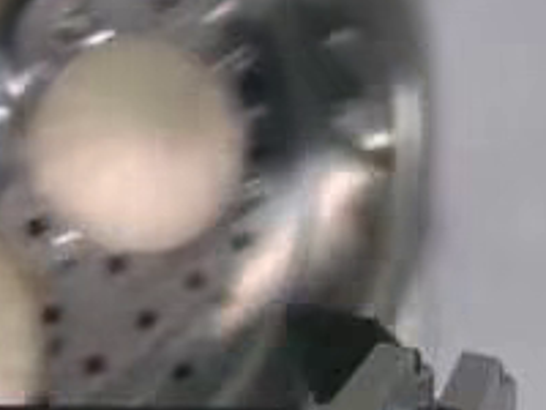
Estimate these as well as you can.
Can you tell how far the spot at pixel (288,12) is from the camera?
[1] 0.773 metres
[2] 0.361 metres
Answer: 2
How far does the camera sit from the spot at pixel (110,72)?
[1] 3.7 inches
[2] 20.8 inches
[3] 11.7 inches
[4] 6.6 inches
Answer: 3
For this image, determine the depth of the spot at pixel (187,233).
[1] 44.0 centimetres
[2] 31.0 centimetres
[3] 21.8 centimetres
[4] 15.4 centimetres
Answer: 2
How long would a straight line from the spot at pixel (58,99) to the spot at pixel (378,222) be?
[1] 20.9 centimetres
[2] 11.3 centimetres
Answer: 2
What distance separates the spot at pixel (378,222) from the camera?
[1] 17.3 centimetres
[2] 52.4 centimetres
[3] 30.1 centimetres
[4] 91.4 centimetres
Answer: 3
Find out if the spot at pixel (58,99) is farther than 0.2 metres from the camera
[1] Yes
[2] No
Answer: 1
